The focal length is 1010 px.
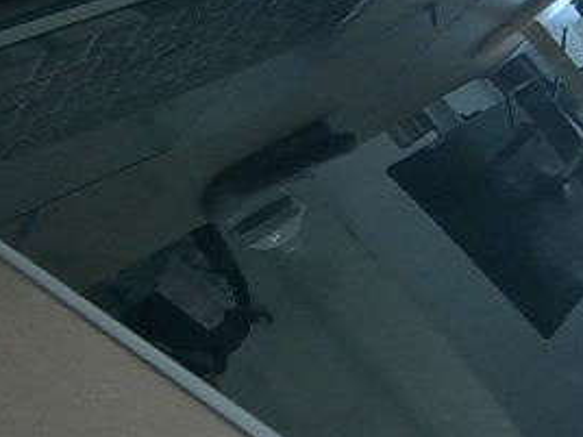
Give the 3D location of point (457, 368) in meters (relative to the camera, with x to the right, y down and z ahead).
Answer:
(0.026, 0.023, 0.156)

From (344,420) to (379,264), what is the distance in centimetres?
3.7

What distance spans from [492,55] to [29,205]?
11.8 cm

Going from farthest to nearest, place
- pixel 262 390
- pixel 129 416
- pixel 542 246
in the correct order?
1. pixel 129 416
2. pixel 542 246
3. pixel 262 390

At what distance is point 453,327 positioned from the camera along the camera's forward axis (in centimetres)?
16.3

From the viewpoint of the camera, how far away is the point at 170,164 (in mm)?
198

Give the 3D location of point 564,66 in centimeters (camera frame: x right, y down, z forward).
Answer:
(6.5, -3.6, 23.7)

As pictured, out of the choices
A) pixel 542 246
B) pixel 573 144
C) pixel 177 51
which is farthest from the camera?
pixel 177 51

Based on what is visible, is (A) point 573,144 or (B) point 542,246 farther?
(A) point 573,144

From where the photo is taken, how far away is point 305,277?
17.1cm

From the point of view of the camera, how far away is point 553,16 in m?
0.260

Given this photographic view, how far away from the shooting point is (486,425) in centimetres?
14.7

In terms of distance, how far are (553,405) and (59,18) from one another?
0.161 metres

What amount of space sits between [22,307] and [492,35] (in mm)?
134

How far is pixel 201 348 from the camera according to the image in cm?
15.5

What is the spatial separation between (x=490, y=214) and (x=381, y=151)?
0.093ft

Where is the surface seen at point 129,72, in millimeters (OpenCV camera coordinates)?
(-37, -33, 229)

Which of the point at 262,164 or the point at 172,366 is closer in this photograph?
the point at 172,366

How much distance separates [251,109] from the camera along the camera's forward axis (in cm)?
21.7

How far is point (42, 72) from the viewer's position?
0.746 feet

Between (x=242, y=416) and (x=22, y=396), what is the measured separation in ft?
0.395

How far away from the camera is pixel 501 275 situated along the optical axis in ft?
0.572

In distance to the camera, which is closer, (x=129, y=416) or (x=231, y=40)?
(x=231, y=40)
